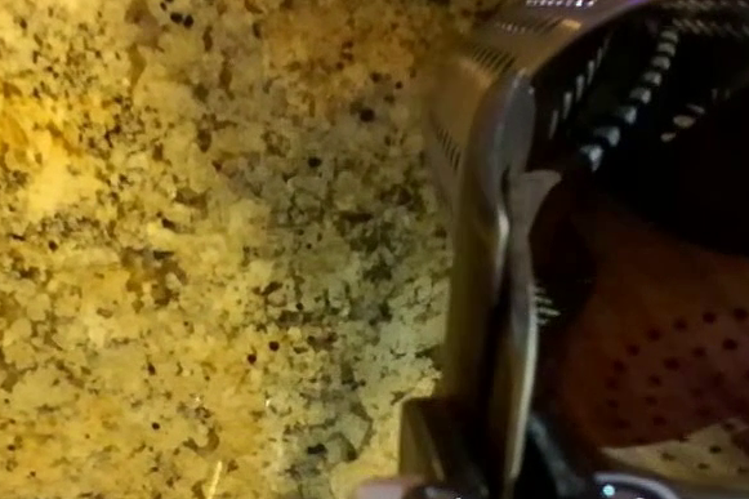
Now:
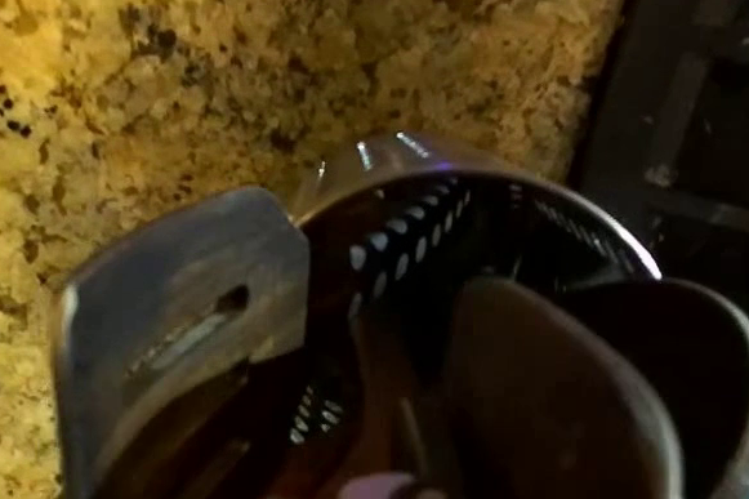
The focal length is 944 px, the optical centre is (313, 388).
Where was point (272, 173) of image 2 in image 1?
[430, 27]
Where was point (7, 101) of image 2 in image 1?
out of view
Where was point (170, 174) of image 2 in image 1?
[331, 43]
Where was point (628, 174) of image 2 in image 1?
out of view
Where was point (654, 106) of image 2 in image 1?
out of view
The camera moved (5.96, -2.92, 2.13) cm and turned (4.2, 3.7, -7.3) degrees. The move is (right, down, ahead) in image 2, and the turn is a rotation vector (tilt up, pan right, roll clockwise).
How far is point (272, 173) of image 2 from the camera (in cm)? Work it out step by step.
Match in image 1: (430, 27)
Lens distortion: small
With the camera's turn undone = (430, 27) rotated by (-4.2, -3.7, 7.3) degrees = (406, 120)
Shift in x = 406 - 272 = 134 px
Pixels from centre = 406 - 313 = 93 px
Depth = (focal length * move right - pixels from centre * move ahead) / shift = (944 * 5.96 - 93 * 2.13) / 134 = (5626.24 - 198.09) / 134 = 5428.15 / 134 = 40.5 cm
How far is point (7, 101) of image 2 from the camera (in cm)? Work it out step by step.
Match in image 1: out of view, so can't triangulate
Depth: about 39.8 cm
